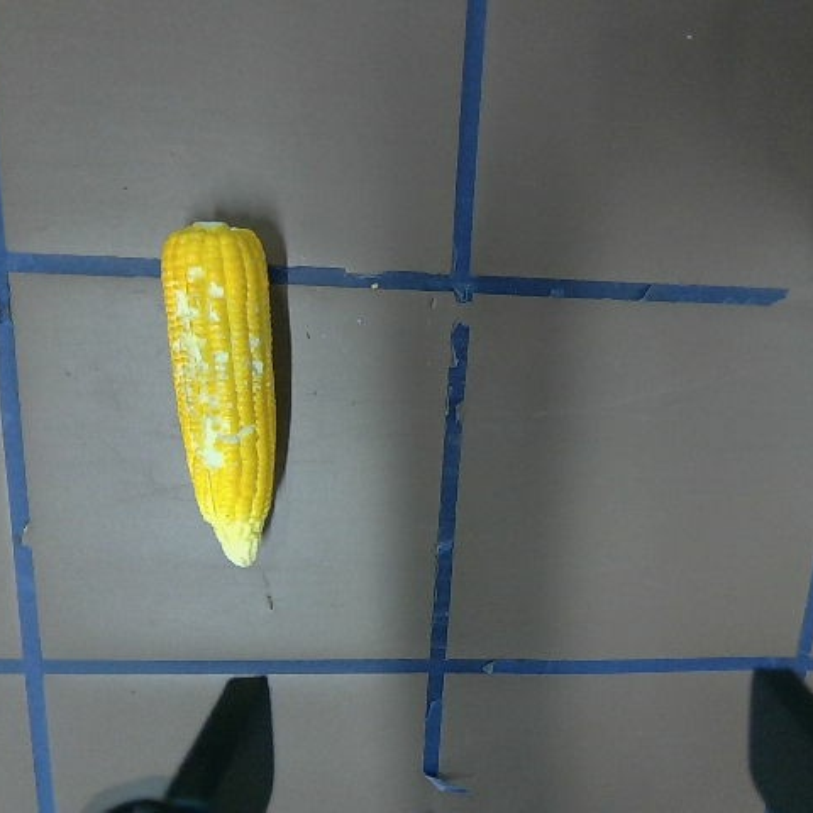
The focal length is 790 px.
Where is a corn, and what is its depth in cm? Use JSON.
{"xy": [214, 278], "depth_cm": 36.7}
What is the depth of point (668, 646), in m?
0.502
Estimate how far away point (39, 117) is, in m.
0.382
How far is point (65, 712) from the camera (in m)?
0.476
